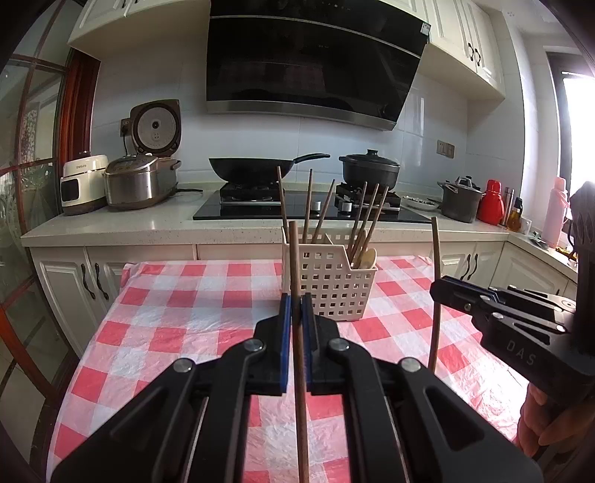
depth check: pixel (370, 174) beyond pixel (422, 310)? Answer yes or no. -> yes
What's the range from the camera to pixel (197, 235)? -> The camera is 20.1 inches from pixel (197, 235).
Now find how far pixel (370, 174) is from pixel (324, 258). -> The distance is about 22.5 inches.
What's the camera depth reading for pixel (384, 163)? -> Close to 29.4 inches.
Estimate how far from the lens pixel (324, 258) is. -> Close to 12.7 inches.
